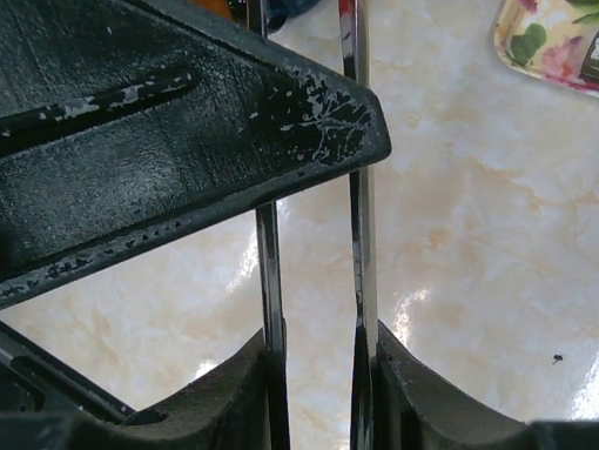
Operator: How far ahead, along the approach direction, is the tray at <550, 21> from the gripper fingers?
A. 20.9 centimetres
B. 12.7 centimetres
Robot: A
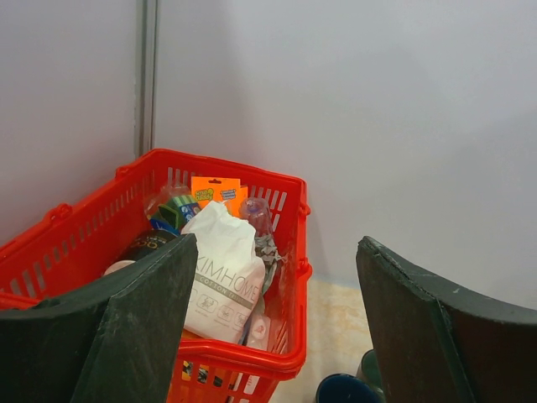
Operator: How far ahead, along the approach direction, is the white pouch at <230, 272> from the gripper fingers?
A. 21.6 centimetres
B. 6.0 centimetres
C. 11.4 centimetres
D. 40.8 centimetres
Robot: C
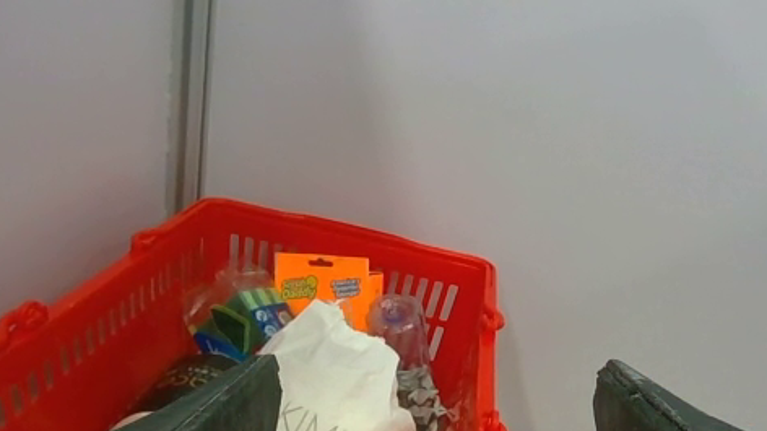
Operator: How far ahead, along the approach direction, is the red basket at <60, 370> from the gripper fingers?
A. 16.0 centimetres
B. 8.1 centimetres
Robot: A
